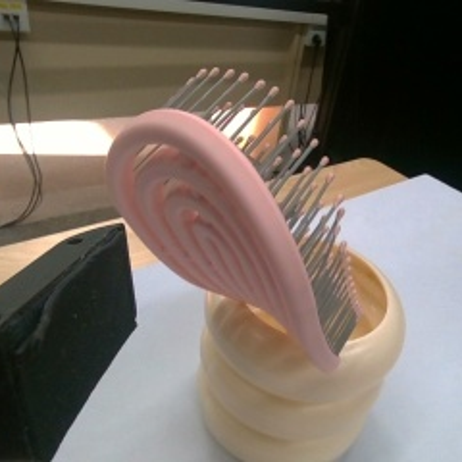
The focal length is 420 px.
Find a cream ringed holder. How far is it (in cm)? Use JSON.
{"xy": [301, 385], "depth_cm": 18.2}
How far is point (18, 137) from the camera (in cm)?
132.4
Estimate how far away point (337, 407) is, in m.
0.203
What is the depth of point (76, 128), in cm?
146.1
